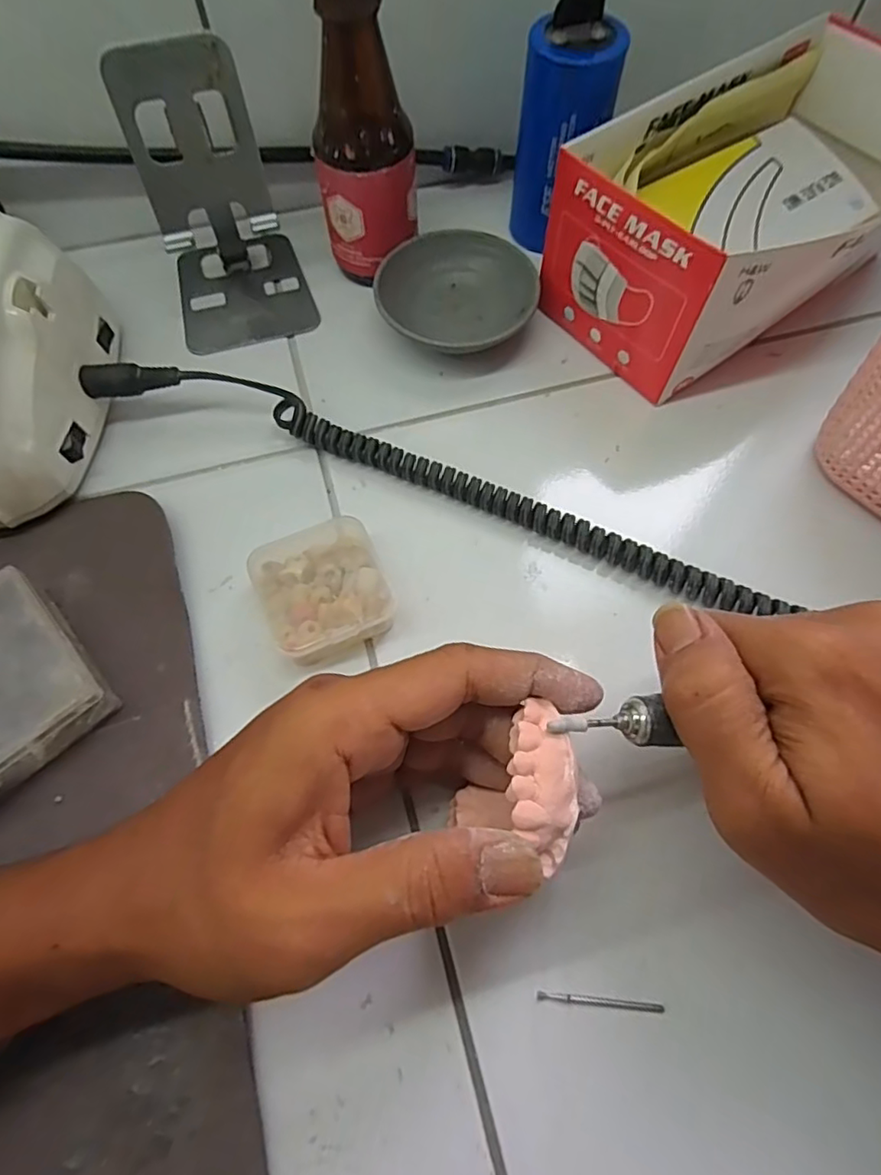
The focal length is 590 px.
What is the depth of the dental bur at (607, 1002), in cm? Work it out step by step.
Opposite edges: (535, 996), (664, 1008)
Physical size ≈ 4.6 cm
Size in pixels = sqrt((664 - 535)^2 + (1008 - 996)^2) = 130 px
Depth = focal length * physical size / size in pixels = 590 * 4.6 / 130 = 20.9 cm
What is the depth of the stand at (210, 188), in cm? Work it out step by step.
Opposite edges: (162, 39), (256, 344)
Physical size ≈ 16.7 cm
Size in pixels = sqrt((256 - 162)^2 + (344 - 39)^2) = 319 px
Depth = focal length * physical size / size in pixels = 590 * 16.7 / 319 = 30.9 cm
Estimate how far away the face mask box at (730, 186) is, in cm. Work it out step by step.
Opposite edges: (539, 307), (880, 66)
Physical size ≈ 23.1 cm
Size in pixels = sqrt((880 - 539)^2 + (307 - 66)^2) = 418 px
Depth = focal length * physical size / size in pixels = 590 * 23.1 / 418 = 32.6 cm
